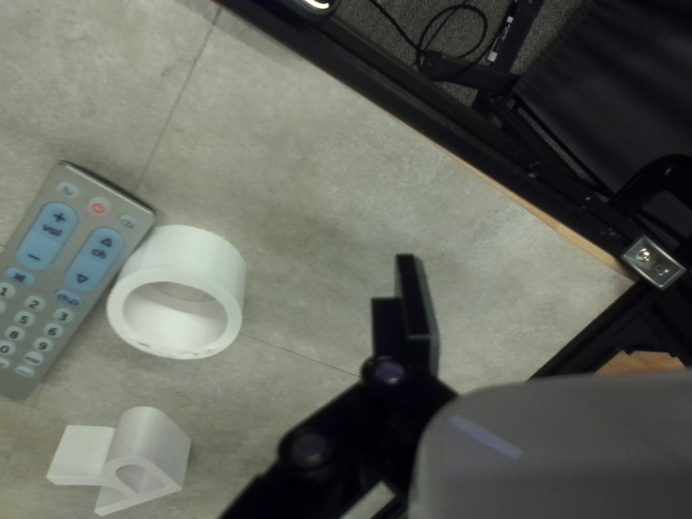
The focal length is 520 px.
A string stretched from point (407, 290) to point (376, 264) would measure 18.6 cm.
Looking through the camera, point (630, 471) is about 6.5 cm away.
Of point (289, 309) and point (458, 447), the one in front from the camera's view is point (458, 447).
